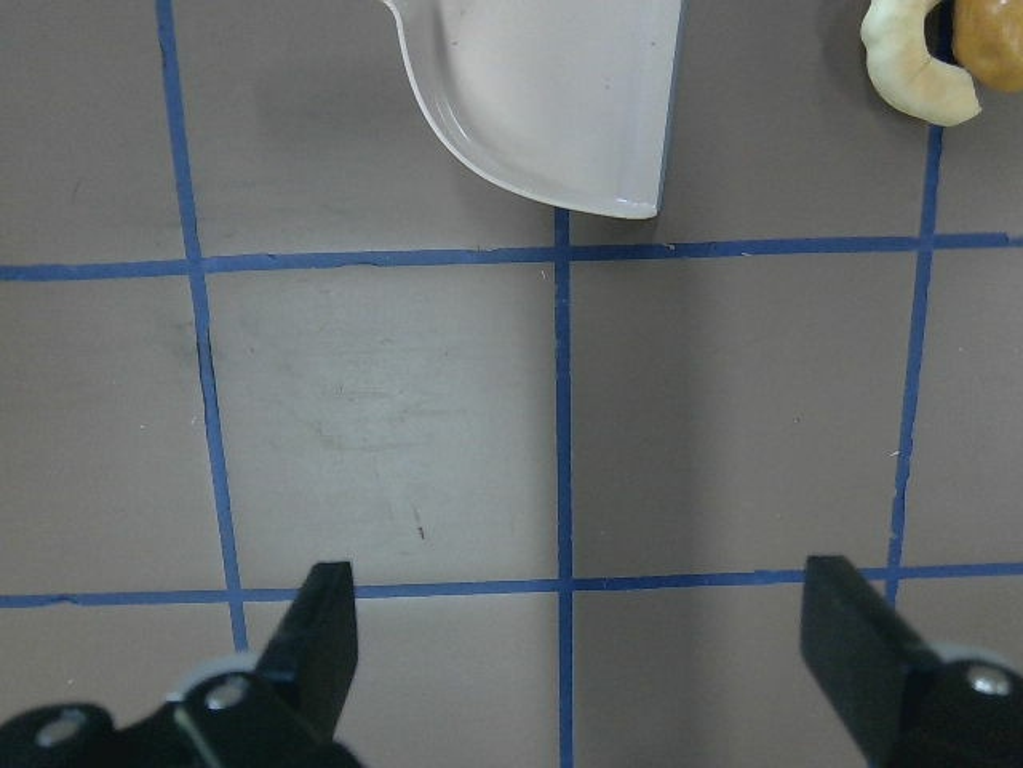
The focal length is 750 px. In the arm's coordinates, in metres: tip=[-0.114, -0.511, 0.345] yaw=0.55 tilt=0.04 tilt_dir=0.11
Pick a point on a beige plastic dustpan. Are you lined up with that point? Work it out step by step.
Beige plastic dustpan: at (545, 95)
Where the gripper would land: (536, 325)
Offset right in the image ≈ 0.007 m
Offset up in the image ≈ 0.143 m
Image right, in the arm's axes = (cos(yaw), sin(yaw)) = (cos(0.55), sin(0.55)) = (0.853, 0.523)
Image up, in the arm's axes = (-sin(yaw), cos(yaw)) = (-0.523, 0.853)
Move = offset right × image right + offset up × image up = 0.007 × (0.853, 0.523) + 0.143 × (-0.523, 0.853) = (-0.069, 0.126) m
New position = tip + move = (-0.114, -0.511) + (-0.069, 0.126) = (-0.183, -0.385) m
Length of the move = √((-0.069)² + 0.126²) = 0.144 m
Lined up (within 0.02 m)? 0.144 ≥ 0.02, so no
